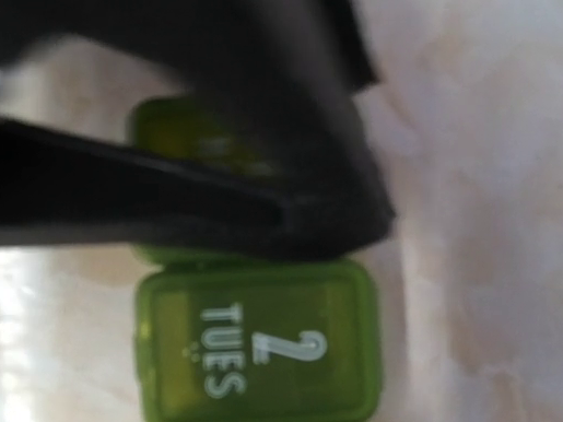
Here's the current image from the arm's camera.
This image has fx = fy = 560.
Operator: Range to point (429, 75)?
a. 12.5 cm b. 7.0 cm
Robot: a
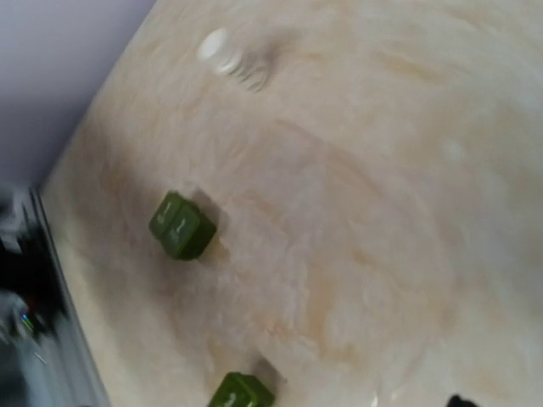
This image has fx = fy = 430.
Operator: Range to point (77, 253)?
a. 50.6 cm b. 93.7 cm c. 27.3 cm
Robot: a
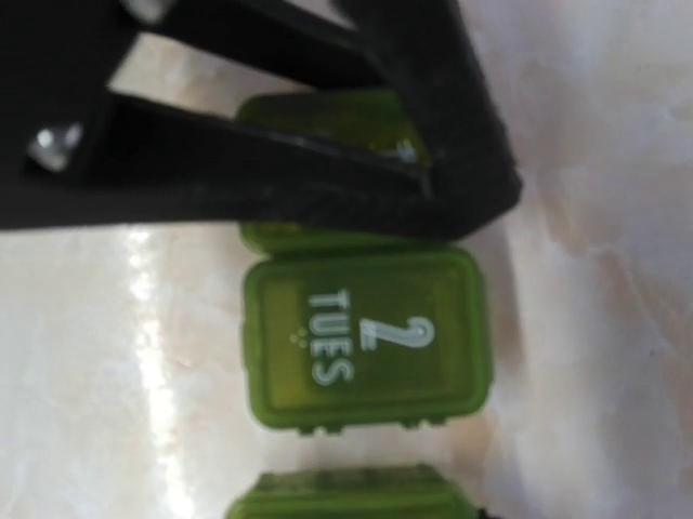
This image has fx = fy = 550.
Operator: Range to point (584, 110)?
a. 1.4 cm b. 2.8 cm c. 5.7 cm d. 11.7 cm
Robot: d
